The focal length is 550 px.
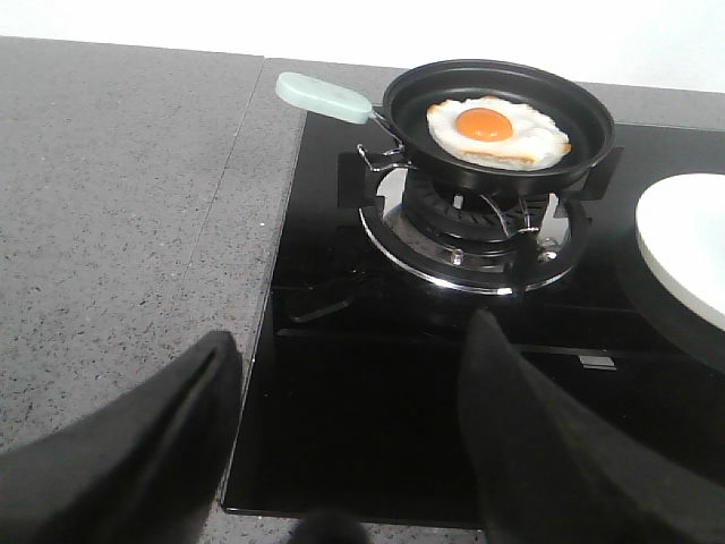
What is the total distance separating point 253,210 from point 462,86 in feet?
0.662

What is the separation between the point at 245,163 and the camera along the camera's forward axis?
1.612 feet

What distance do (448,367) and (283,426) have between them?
10.5 centimetres

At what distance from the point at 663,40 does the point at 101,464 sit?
0.718m

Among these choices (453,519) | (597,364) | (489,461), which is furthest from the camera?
(597,364)

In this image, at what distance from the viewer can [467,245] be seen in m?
0.399

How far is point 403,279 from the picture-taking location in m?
0.393

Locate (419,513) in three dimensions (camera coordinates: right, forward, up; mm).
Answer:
(28, 276, -132)

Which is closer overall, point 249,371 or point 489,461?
point 489,461

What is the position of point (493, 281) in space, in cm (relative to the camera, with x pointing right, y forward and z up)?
(8.9, 38.2, -2.4)

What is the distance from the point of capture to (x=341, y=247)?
0.414m

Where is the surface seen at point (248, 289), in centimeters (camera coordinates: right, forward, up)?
(-7.9, 38.2, -2.9)

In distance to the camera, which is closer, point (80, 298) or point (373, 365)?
point (373, 365)

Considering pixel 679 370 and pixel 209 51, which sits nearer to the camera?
pixel 679 370

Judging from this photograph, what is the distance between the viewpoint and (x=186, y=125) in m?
0.532

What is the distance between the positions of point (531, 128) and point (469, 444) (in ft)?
1.118

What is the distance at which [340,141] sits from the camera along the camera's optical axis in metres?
0.524

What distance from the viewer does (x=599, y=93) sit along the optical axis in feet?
2.103

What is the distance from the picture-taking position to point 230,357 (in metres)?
0.107

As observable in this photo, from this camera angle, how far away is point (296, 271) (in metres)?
0.393

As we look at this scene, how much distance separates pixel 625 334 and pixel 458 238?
0.127 metres

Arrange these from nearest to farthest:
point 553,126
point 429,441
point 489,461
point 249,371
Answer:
point 489,461 → point 429,441 → point 249,371 → point 553,126
